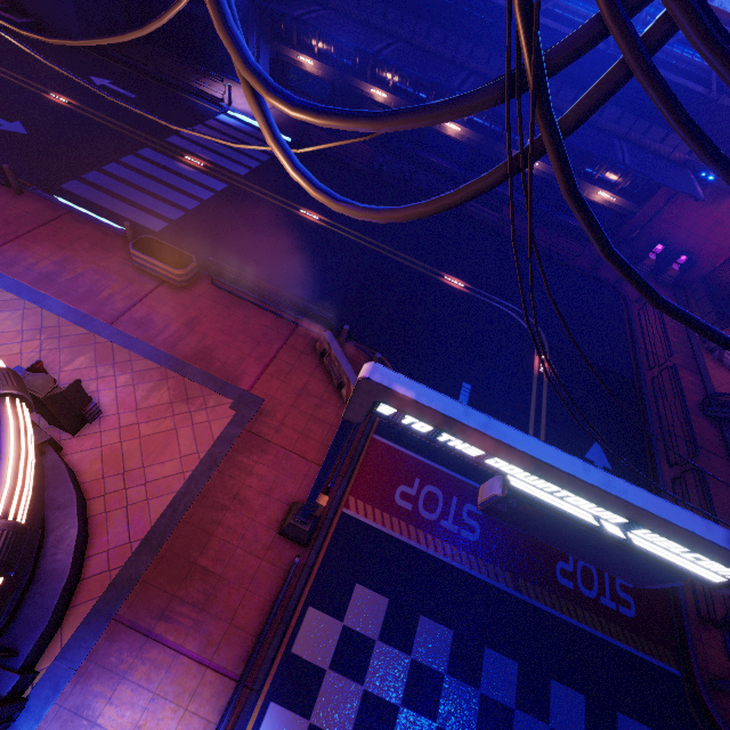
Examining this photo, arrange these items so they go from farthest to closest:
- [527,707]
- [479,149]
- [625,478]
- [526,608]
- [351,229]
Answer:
[479,149] > [351,229] > [625,478] > [526,608] > [527,707]

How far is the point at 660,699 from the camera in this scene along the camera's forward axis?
965 cm

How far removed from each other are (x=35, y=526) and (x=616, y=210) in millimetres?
29341

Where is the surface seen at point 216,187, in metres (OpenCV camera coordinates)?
(-7.25, -8.64, 17.78)

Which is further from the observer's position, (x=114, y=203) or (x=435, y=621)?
(x=114, y=203)

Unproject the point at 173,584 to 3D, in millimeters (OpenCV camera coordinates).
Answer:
(-4359, 5010, 8328)

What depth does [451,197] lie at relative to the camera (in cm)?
430

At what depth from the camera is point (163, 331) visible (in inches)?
477

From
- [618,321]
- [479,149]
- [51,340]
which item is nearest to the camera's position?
[51,340]

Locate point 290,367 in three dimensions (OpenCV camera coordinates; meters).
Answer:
(-2.57, 0.10, 12.55)

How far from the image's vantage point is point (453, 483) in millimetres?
11789

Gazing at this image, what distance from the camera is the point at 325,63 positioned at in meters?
22.5

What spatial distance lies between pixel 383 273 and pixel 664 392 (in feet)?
46.5

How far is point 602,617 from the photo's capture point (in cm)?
1050

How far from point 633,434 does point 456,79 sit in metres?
18.6

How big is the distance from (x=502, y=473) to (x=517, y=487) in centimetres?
35

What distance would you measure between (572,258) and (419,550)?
19.9 metres

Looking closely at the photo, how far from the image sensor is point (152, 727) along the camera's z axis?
699 centimetres

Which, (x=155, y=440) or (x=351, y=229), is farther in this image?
(x=351, y=229)

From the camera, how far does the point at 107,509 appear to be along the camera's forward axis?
8.84 metres

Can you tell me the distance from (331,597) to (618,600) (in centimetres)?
871

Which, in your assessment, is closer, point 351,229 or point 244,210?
point 244,210

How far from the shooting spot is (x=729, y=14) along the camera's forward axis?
12.0 ft
